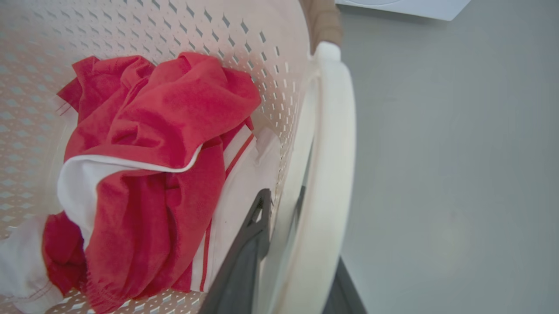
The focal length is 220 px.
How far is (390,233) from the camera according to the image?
10.18 inches

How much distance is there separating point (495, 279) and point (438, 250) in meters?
0.07

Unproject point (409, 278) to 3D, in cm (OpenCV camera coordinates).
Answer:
(15.3, 12.4, 24.6)

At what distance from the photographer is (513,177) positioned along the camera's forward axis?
252 mm

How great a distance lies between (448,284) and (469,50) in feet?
1.01

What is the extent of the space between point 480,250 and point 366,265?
13.5 centimetres

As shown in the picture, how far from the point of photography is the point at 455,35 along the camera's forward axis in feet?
0.93

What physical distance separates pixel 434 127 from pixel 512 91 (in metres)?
0.12

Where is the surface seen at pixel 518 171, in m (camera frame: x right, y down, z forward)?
(0.298, -0.003, 0.252)

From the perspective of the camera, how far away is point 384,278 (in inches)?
9.82

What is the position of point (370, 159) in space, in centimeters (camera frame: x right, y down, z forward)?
(11.7, -1.9, 27.5)

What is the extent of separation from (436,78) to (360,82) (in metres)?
0.10

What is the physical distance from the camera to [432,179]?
264 mm

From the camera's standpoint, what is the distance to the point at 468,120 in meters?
0.27

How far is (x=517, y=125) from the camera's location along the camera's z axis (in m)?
0.26

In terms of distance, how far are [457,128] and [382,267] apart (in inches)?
7.90

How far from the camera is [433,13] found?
268 millimetres

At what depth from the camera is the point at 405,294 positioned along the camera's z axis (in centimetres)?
24.5
